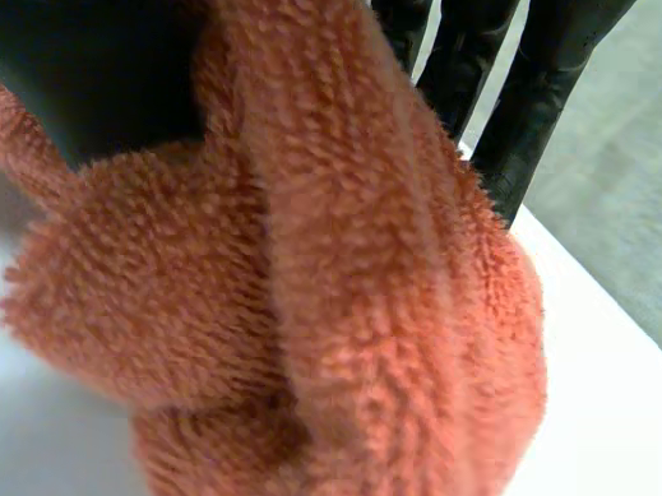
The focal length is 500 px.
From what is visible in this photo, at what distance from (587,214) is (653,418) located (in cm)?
30.3

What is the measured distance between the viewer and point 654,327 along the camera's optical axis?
1.806 ft

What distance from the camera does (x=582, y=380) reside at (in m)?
0.314

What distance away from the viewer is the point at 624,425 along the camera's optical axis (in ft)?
1.001

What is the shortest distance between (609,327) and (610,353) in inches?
2.79

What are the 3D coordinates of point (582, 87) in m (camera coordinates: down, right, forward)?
(-0.193, 0.302, 0.596)

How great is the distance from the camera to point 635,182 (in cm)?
56.2

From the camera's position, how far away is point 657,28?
0.548m

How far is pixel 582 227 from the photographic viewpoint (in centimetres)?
59.7

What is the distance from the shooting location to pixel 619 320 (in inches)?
19.93

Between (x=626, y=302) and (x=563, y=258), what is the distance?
0.091 m

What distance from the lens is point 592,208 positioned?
1.937 ft

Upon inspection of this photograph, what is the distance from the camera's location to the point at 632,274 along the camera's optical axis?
565mm

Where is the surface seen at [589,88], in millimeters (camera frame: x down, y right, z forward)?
(-191, 309, 592)

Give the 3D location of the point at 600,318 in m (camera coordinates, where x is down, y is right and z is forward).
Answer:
(0.064, 0.246, 0.460)
